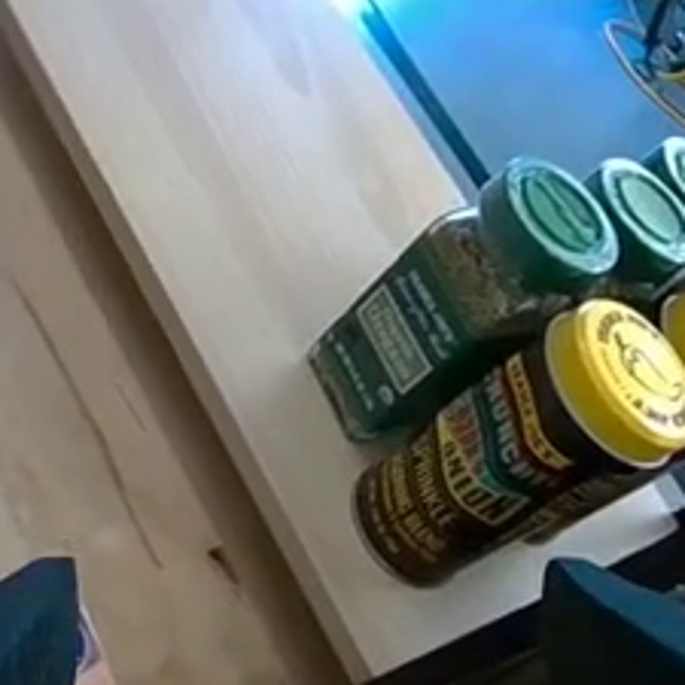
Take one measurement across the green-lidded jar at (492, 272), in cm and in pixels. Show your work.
Actual span ≈ 11.2 cm
Endpoints: (330, 399), (590, 197)
Span in the image = √((590 - 330)² + (399 - 197)²) = 329 px
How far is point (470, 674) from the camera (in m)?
0.295
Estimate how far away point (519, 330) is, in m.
0.307
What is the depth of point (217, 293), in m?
0.371
